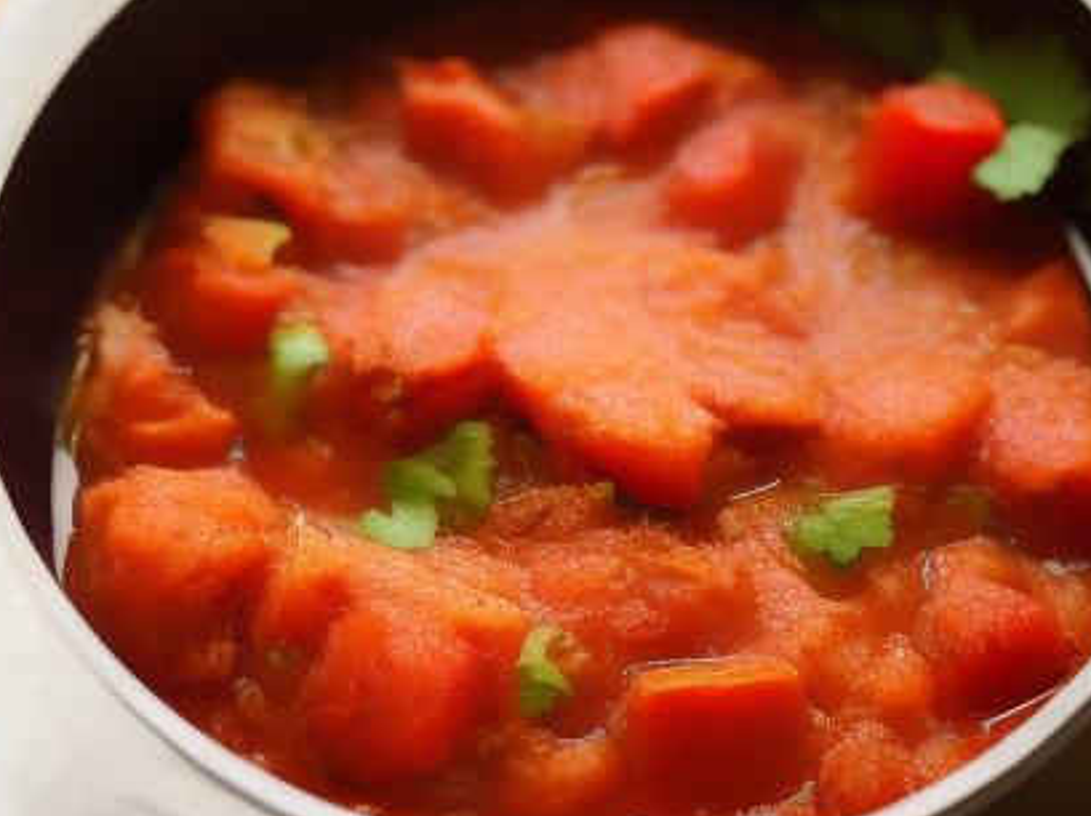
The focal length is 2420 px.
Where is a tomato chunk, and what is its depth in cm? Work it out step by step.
Pixel: (644, 84)
Opposite edges: (526, 86), (774, 78)
Size in the image = sqrt((774 - 526)^2 + (86 - 78)^2) = 248 px
Real size: about 4.3 cm
Depth = focal length * real size / size in the image = 2420 * 4.3 / 248 = 42.0 cm
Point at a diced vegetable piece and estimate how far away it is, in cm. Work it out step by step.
Pixel: (172, 569)
Opposite edges: (150, 681), (188, 473)
Size in the image = sqrt((188 - 150)^2 + (681 - 473)^2) = 211 px
Real size: about 3.1 cm
Depth = focal length * real size / size in the image = 2420 * 3.1 / 211 = 35.6 cm
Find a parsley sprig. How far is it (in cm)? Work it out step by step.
Pixel: (985, 68)
Opposite edges: (820, 1), (1081, 140)
Size in the image = sqrt((1081 - 820)^2 + (140 - 1)^2) = 296 px
Real size: about 5.0 cm
Depth = focal length * real size / size in the image = 2420 * 5.0 / 296 = 40.9 cm
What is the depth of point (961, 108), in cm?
40.3
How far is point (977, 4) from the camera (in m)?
0.415
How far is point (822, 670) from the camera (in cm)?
35.2
